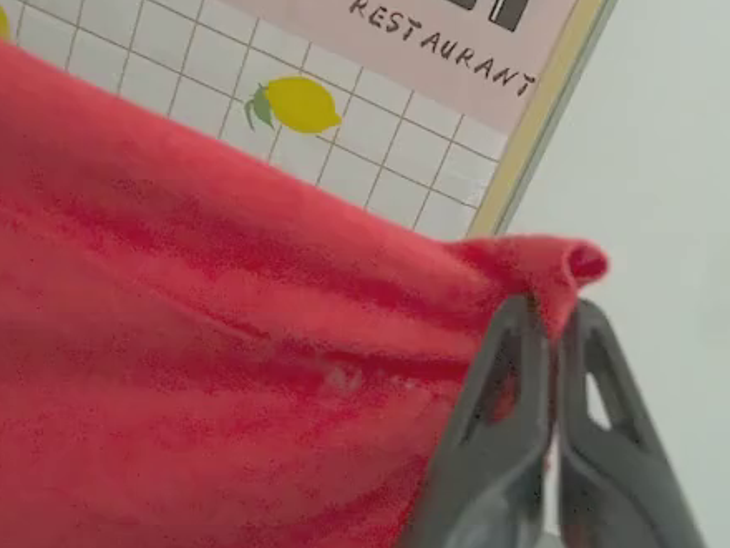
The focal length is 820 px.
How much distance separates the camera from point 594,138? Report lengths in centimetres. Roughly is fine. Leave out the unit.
88
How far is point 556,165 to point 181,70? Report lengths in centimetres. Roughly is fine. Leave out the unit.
40
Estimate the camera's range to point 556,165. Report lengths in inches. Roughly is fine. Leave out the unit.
36
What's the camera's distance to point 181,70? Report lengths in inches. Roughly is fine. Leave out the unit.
31
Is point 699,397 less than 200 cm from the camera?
yes
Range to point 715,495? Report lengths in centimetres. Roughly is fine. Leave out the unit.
102
